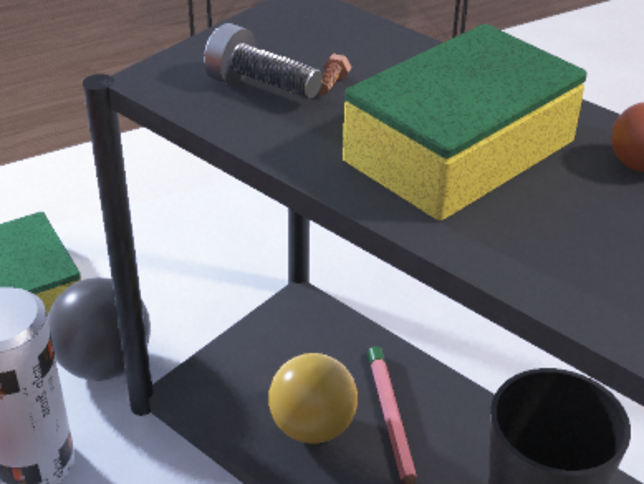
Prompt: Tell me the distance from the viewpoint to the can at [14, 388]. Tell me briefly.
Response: Maybe 58.5 centimetres.

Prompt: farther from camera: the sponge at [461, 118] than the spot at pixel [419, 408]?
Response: no

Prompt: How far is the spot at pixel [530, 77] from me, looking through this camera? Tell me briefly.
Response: Approximately 47.5 centimetres.

